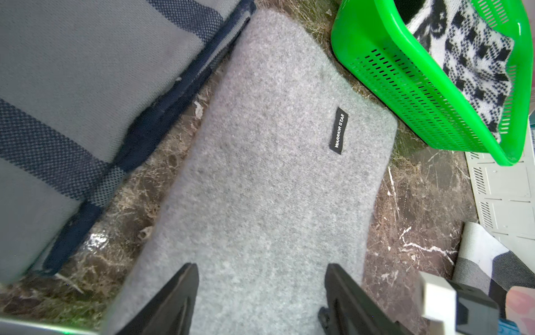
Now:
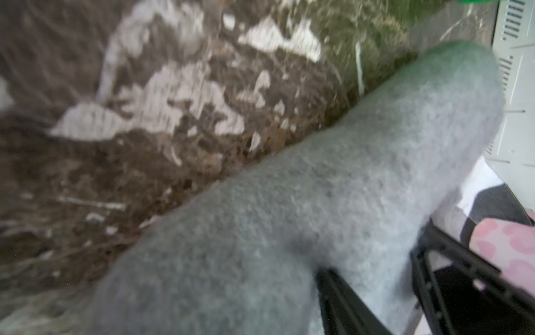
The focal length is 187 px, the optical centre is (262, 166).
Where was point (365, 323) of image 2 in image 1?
on the gripper
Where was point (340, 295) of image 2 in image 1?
on the gripper
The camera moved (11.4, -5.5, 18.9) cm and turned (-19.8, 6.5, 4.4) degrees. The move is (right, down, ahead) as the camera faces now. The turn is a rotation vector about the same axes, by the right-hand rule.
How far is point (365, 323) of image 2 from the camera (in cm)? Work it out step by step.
Match in image 1: it moves with the camera, so can't triangulate
Depth by eye ≈ 6.1 cm
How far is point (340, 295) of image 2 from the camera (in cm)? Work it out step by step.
Match in image 1: it moves with the camera, so can't triangulate
Depth by eye ≈ 7.2 cm
